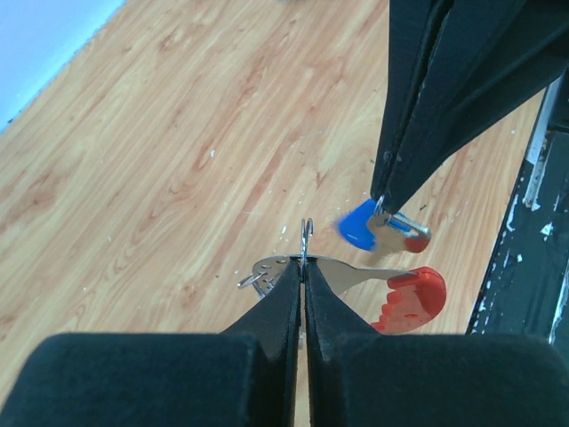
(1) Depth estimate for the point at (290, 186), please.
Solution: 46.0 centimetres
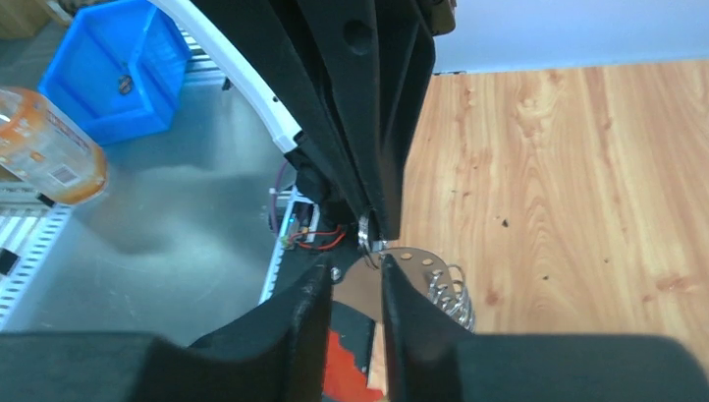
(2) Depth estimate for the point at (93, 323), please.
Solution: 50.6 centimetres
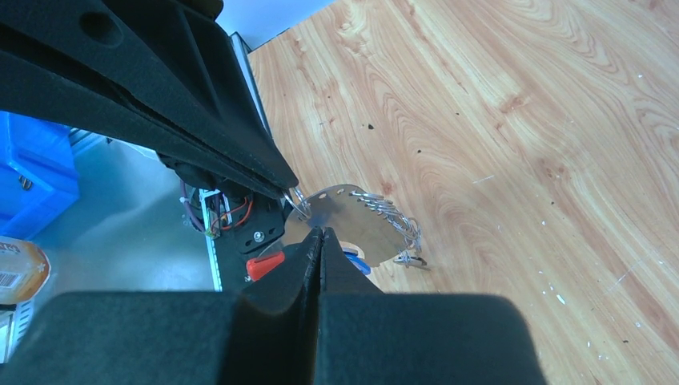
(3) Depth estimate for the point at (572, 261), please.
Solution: 31.0 centimetres
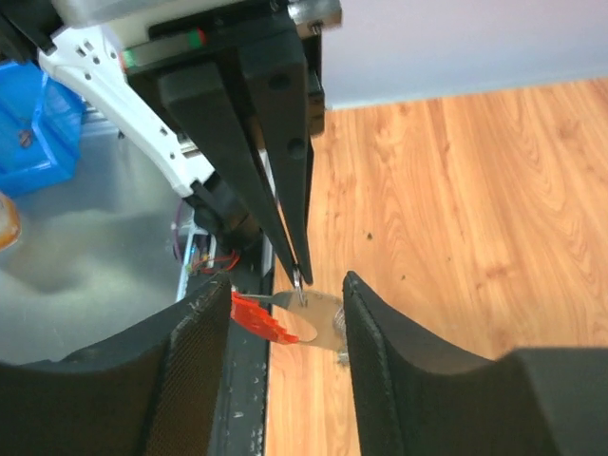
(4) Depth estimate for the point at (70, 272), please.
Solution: 61.0 centimetres
